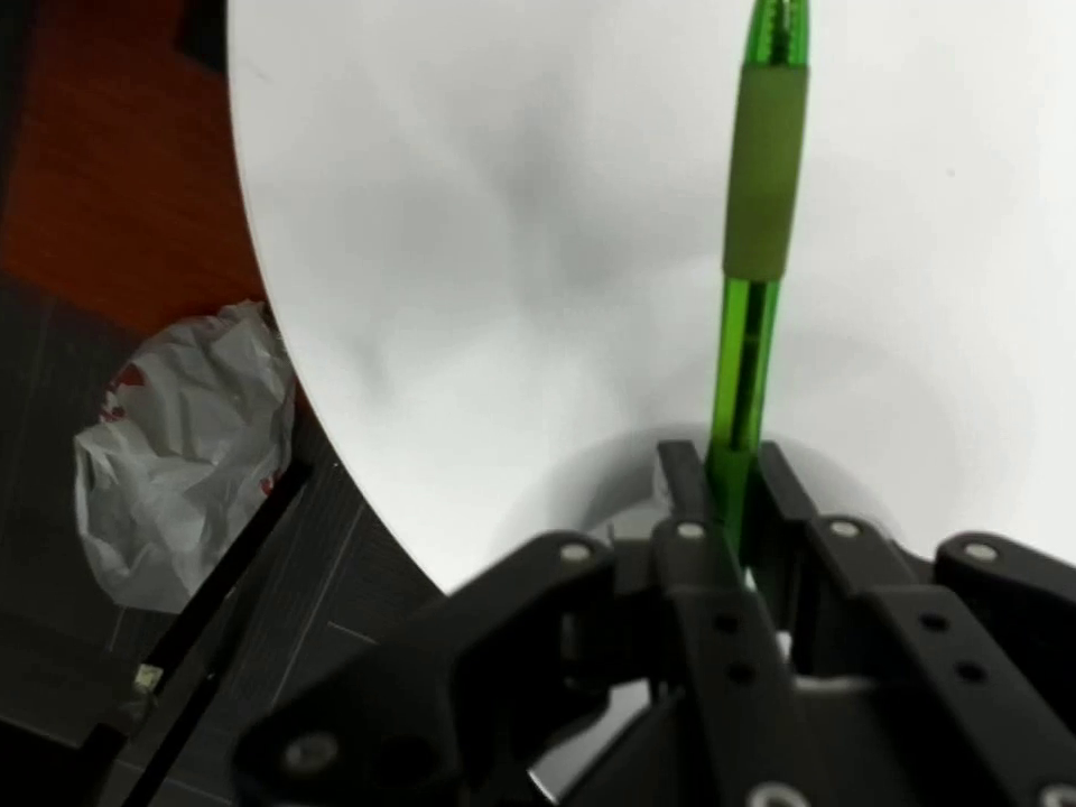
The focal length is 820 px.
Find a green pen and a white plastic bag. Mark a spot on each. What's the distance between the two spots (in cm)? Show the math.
Green pen: at (777, 48), depth ≈ 12.7 cm
White plastic bag: at (184, 452), depth ≈ 93.5 cm
Gap in the image plane ≈ 47.9 cm
Depth gap = 93.5 - 12.7 = 80.8 cm
Distance = sqrt(gap in the image plane^2 + depth gap^2) = sqrt(47.9^2 + 80.8^2) = 93.9 cm
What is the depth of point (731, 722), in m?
0.08
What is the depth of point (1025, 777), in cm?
7.2
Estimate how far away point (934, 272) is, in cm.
31.2
